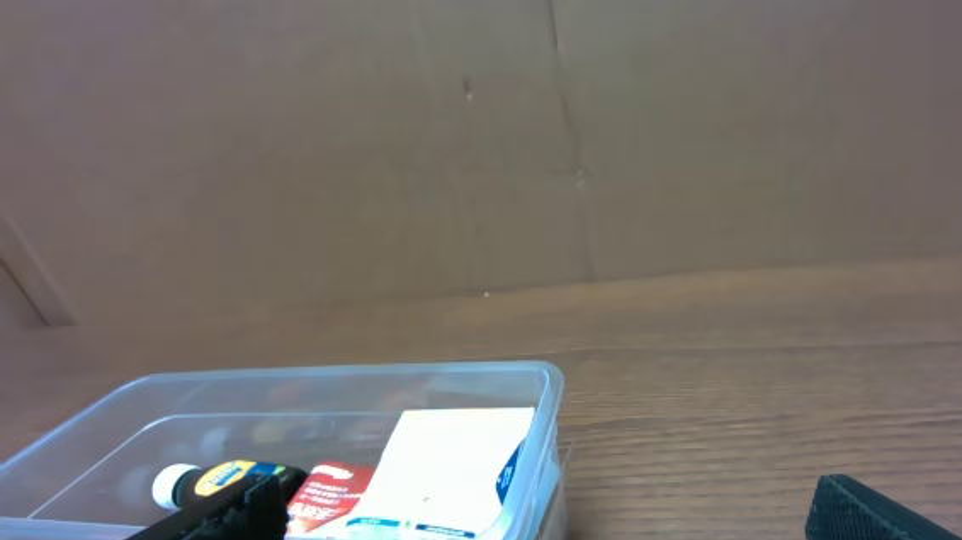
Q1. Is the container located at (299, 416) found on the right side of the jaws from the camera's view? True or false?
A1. false

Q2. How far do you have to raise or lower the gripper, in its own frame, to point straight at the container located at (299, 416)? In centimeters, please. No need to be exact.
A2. For the arm to point straight at the container located at (299, 416), its up/down shift in the gripper's own frame is 15 centimeters down.

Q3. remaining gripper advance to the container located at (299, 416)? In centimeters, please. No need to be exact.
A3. Along the tool axis, the container located at (299, 416) sits beyond the tool tip by 24 centimeters.

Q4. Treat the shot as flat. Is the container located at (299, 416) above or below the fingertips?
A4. In the shot, the container located at (299, 416) is above the fingertips.

